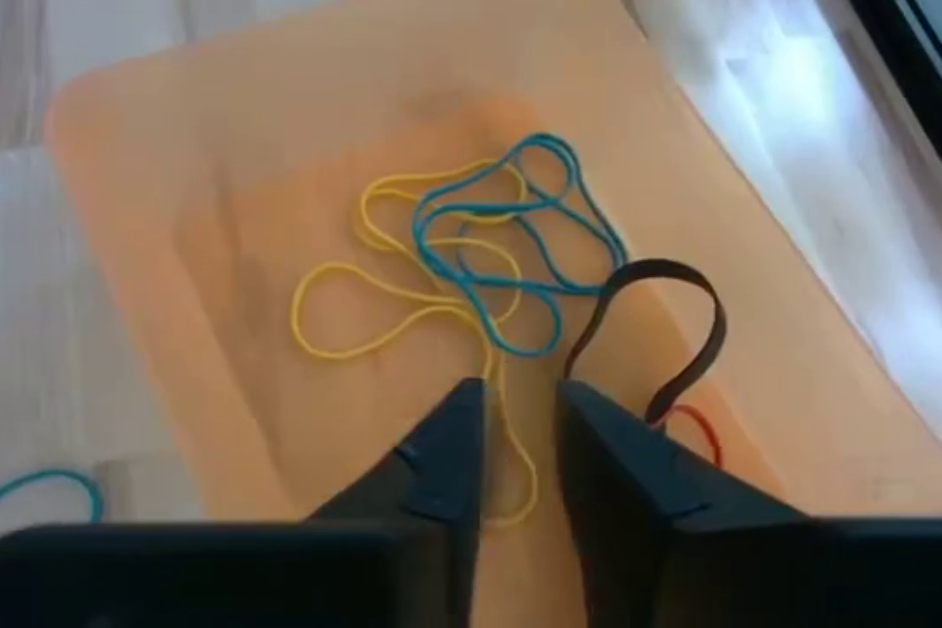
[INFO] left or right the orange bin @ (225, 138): left
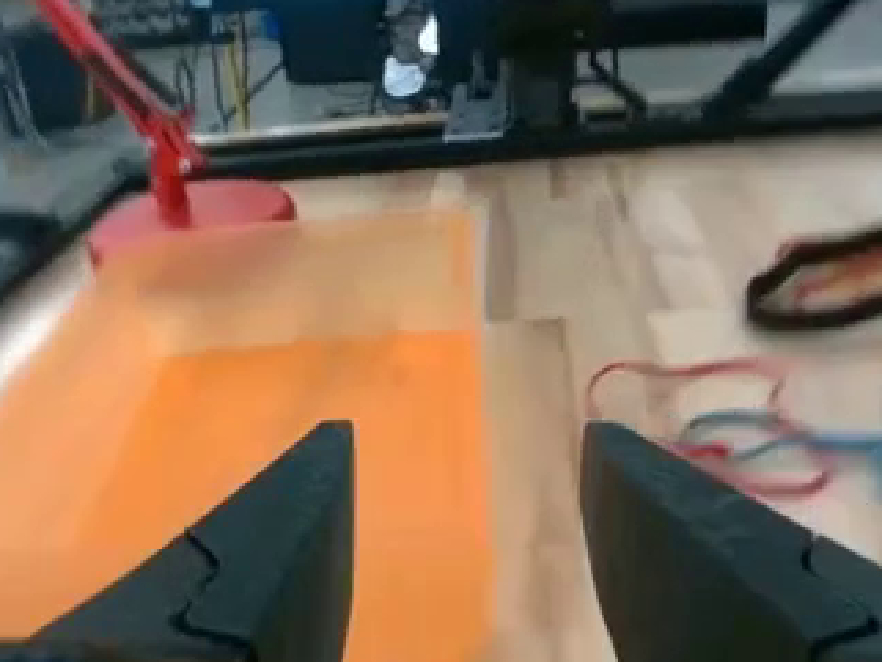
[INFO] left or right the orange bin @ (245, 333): left
